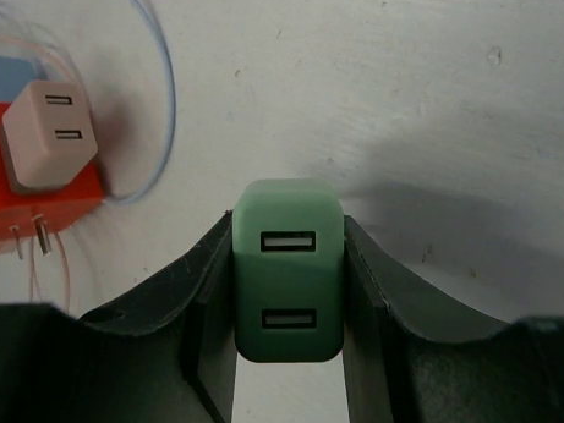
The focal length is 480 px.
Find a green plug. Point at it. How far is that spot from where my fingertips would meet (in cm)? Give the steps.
Where the fingertips would meet: at (290, 225), depth ≈ 14.9 cm
Green plug: at (289, 221), depth ≈ 11.0 cm
Forward = object depth - fingertip depth = 11.0 - 14.9 = -3.9 cm
Right of the fingertips ≈ 0.0 cm
Down from the fingertips ≈ -0.6 cm
Distance = √(forward² + right² + down²) = √((-3.9)² + 0.0² + (-0.6)²) = 3.9 cm
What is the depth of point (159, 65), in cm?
22.7
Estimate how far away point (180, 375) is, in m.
0.073
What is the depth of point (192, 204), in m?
0.231
